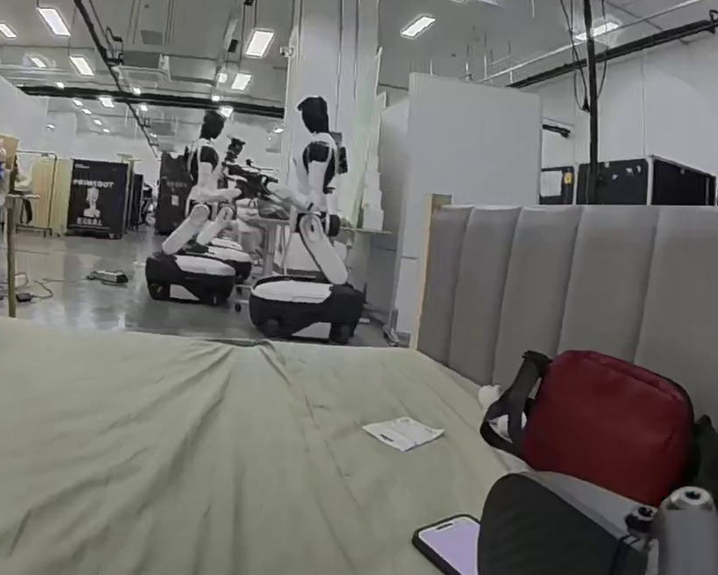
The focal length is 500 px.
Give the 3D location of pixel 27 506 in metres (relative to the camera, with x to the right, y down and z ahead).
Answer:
(-0.281, 0.212, 0.360)

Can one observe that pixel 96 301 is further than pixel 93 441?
Yes

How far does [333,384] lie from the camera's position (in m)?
0.900

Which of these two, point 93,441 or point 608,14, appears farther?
point 608,14

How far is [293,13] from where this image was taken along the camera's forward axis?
19.899ft

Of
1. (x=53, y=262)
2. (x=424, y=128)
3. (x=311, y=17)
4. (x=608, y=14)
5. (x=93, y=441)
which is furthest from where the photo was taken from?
(x=608, y=14)

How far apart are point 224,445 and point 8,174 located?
1778 mm

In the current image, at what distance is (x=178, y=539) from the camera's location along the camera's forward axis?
39.1cm

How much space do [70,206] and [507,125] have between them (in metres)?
5.715

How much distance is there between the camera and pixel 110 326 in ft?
9.004

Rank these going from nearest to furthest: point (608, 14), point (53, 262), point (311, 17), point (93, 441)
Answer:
point (93, 441) < point (53, 262) < point (311, 17) < point (608, 14)

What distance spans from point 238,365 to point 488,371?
47.6 cm

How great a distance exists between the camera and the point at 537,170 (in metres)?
3.331

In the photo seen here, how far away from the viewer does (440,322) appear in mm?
1141

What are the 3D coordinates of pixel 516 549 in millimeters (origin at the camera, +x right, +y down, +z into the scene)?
(35, 53, 94)

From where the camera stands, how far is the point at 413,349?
1.252 metres

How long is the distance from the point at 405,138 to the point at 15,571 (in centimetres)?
321.3

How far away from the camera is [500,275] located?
94.1cm

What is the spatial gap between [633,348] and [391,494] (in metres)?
0.380

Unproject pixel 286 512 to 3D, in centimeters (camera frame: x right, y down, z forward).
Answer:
(-6.0, 22.7, 47.4)

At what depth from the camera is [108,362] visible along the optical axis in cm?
79.3

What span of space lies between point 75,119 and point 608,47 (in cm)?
802.1

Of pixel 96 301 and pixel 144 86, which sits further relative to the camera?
pixel 144 86
